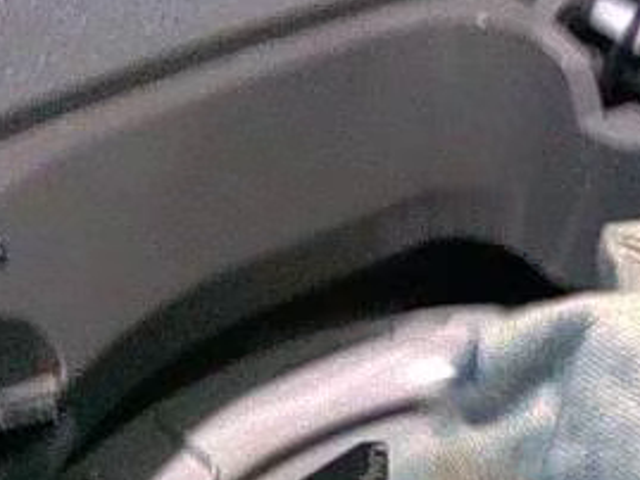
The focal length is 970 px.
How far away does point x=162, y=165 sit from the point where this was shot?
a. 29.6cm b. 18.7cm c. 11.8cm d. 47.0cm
a. 29.6cm
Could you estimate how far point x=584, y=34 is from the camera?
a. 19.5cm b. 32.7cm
b. 32.7cm
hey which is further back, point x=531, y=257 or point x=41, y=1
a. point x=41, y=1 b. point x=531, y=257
b. point x=531, y=257
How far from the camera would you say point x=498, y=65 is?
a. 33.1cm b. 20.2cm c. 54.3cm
a. 33.1cm
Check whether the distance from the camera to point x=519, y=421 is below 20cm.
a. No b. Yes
b. Yes
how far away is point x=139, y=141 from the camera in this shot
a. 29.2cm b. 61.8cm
a. 29.2cm
